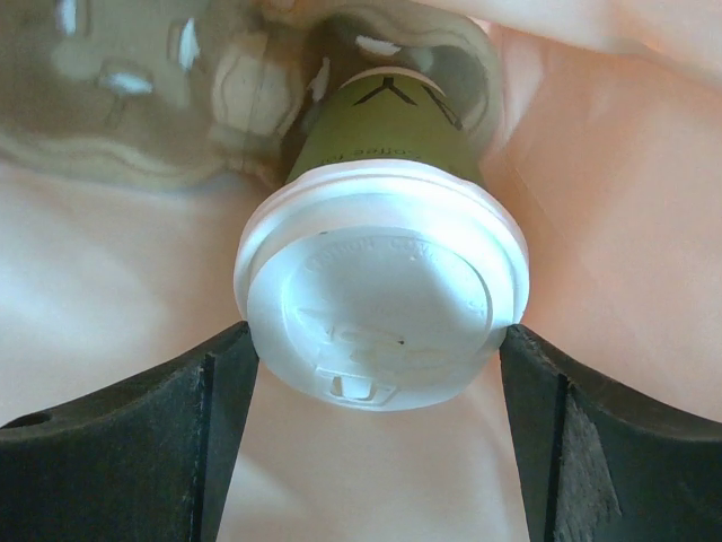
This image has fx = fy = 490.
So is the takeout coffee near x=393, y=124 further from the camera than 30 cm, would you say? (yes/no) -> No
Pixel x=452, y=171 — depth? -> 13.3 cm
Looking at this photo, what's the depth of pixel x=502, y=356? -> 14.4 cm
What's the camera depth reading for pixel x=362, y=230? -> 11.7 cm
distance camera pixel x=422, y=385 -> 14.9 cm
